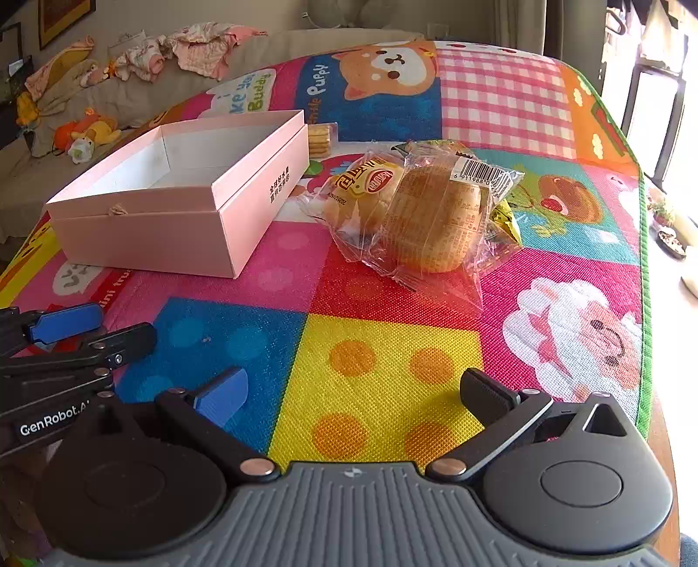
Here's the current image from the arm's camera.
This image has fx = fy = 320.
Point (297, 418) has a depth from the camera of 140 mm.
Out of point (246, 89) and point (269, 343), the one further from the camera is point (246, 89).
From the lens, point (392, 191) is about 212 mm away.
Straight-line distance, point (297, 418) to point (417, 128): 369 mm.
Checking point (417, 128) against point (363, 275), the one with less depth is point (363, 275).
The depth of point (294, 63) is 408 mm.
